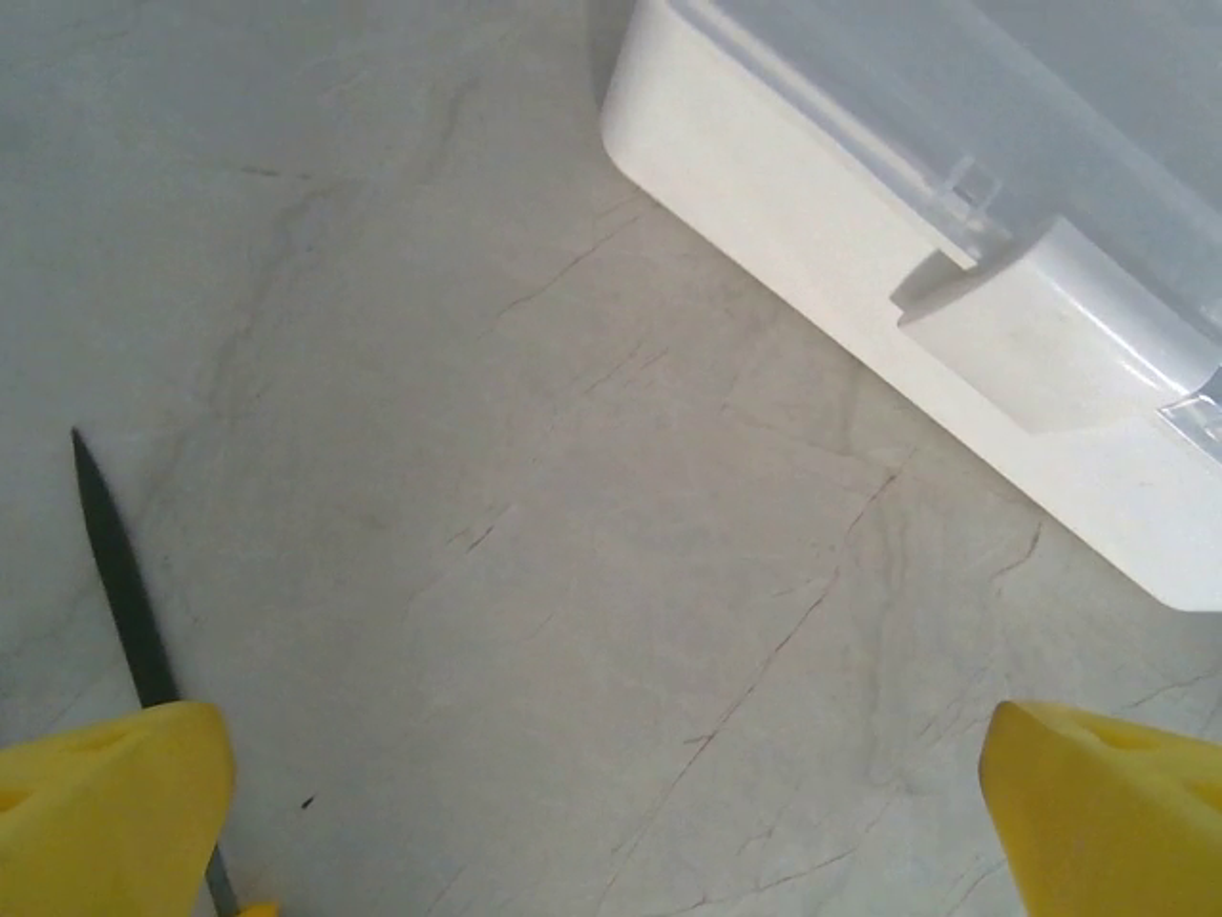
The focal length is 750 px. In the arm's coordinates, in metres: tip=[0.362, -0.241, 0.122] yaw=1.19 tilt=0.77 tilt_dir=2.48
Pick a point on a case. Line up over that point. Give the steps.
Case: pixel (802, 211)
Spot straight below the gripper: (500, 710)
Error right in the image ≈ 0.066 m
Error up in the image ≈ 0.120 m
Image right, in the arm's axes = (cos(yaw), sin(yaw)) = (cos(1.19), sin(1.19)) = (0.372, 0.928)
Image up, in the arm's axes = (-sin(yaw), cos(yaw)) = (-0.928, 0.372)
Move = error right · image right + error up · image up = 0.066 · (0.372, 0.928) + 0.120 · (-0.928, 0.372) = (-0.087, 0.106) m
Goal = tip + move = (0.362, -0.241) + (-0.087, 0.106) = (0.275, -0.135) m
Length of the move = √((-0.087)² + 0.106²) = 0.137 m
Lined up before moving (within 0.02 m)? 0.137 ≥ 0.02, so no
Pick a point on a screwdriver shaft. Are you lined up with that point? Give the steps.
Screwdriver shaft: pixel (119, 583)
Spot straight below the gripper: (500, 710)
Error right in the image ≈ -0.088 m
Error up in the image ≈ 0.029 m
Image right, in the arm's axes = (cos(yaw), sin(yaw)) = (cos(1.19), sin(1.19)) = (0.372, 0.928)
Image up, in the arm's axes = (-sin(yaw), cos(yaw)) = (-0.928, 0.372)
Move = error right · image right + error up · image up = -0.088 · (0.372, 0.928) + 0.029 · (-0.928, 0.372) = (-0.060, -0.071) m
Goal = tip + move = (0.362, -0.241) + (-0.060, -0.071) = (0.302, -0.312) m
Length of the move = √((-0.060)² + (-0.071)²) = 0.093 m
Lined up (within 0.02 m)? 0.093 ≥ 0.02, so no
